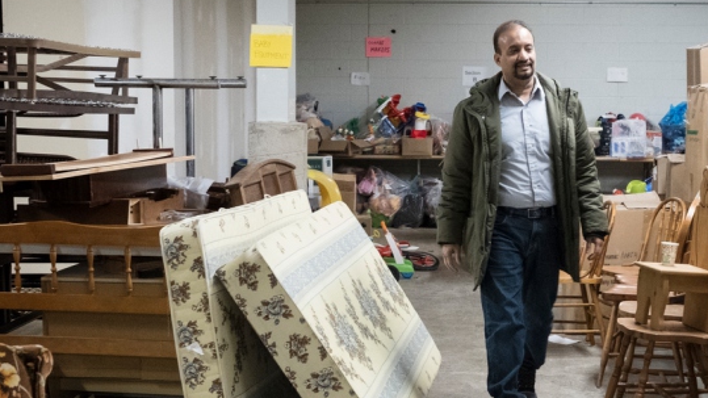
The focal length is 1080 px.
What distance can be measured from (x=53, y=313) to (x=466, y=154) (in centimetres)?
180

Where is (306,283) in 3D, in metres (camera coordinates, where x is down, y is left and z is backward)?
(0.29, 0.16, -3.70)

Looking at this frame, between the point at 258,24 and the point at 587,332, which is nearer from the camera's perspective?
the point at 587,332

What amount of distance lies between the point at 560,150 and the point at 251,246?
1.24 m

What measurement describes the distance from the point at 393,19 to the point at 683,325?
307 inches

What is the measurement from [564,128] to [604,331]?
64.2 inches

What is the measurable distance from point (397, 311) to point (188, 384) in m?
1.27

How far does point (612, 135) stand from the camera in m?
10.7

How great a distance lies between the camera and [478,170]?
13.5 feet

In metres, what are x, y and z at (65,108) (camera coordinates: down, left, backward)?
(-0.43, 1.37, -5.27)

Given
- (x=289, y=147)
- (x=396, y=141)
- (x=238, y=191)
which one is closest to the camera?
(x=238, y=191)

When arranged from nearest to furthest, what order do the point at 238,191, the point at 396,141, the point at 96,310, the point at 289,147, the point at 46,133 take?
the point at 96,310
the point at 238,191
the point at 46,133
the point at 289,147
the point at 396,141

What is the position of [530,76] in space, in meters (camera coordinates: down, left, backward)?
(-0.47, -0.68, -4.16)

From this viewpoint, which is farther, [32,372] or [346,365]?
[346,365]

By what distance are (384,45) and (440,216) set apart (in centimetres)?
761

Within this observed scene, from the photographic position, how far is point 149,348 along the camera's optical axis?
427 cm

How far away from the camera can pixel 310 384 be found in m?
3.54

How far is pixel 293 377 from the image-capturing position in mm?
3540

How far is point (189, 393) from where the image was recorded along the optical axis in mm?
3605

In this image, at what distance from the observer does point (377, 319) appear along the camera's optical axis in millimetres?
4251

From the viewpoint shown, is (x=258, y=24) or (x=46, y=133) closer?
(x=46, y=133)

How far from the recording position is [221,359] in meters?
3.59

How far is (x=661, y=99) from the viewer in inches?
446
